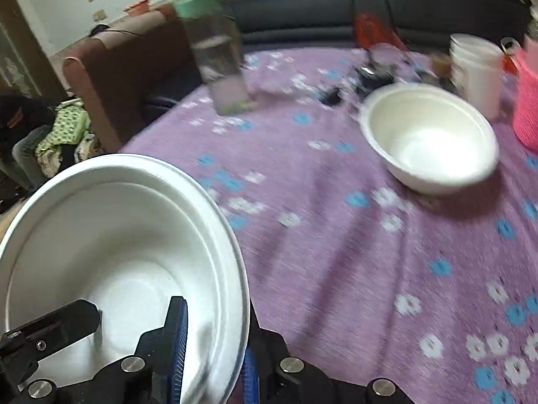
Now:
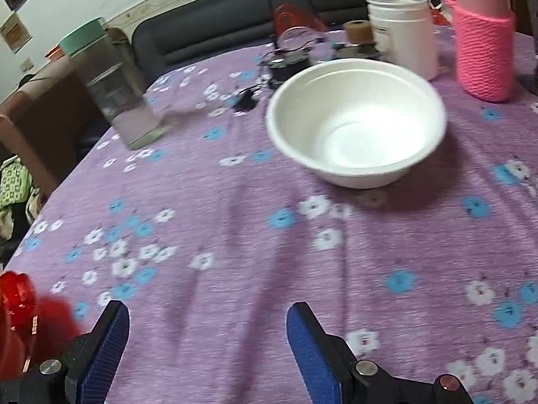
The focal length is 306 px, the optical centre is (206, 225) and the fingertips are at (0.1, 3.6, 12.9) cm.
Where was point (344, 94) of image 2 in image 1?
[422, 115]
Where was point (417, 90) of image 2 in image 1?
[479, 128]
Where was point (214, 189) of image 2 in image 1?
[301, 164]
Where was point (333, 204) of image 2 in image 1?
[399, 198]
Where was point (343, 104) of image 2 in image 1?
[420, 123]
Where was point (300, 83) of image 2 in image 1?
[392, 98]
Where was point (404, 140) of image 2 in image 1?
[462, 163]
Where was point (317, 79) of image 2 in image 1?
[405, 98]
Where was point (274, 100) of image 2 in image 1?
[370, 107]
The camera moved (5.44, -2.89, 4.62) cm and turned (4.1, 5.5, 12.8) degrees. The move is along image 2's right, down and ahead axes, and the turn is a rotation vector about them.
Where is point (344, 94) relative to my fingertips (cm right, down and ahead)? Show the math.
In image 1: (422, 115)
Lens distortion: too large to triangulate
Depth by eye ≈ 25.5 cm
Right of the camera ≈ 13.3 cm
Down from the camera ≈ -12.6 cm
Offset = (right, down, depth) - fingertips = (13.3, -12.6, 25.5) - (0.1, 3.6, 12.9) = (13.2, -16.2, 12.6) cm
Is that point where the fingertips would close? no
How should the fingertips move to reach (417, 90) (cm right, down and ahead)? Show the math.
In image 1: (479, 128)
Lens distortion: too large to triangulate
Depth by eye ≈ 19.1 cm
Right of the camera ≈ 17.5 cm
Down from the camera ≈ -11.2 cm
Offset = (right, down, depth) - fingertips = (17.5, -11.2, 19.1) - (0.1, 3.6, 12.9) = (17.4, -14.8, 6.2) cm
Is that point where the fingertips would close? no
